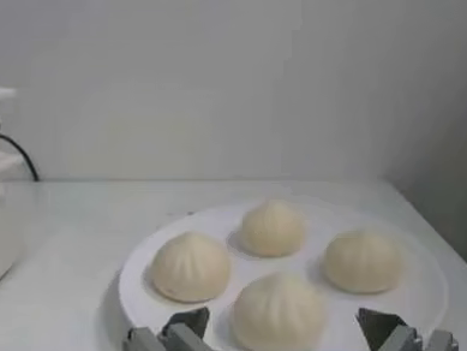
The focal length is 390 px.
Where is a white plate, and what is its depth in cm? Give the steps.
Position in the image: (418, 299)
Edges: (122, 273), (444, 280)
Span in the image = √((444 - 122)² + (280 - 273)²) = 322 px
Physical span ≈ 31.0 cm
Depth = focal length × physical span / span in the image = 390 × 31.0 / 322 = 37.5 cm
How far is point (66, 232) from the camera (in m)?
0.51
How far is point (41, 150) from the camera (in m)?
0.67
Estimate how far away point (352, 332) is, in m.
0.34
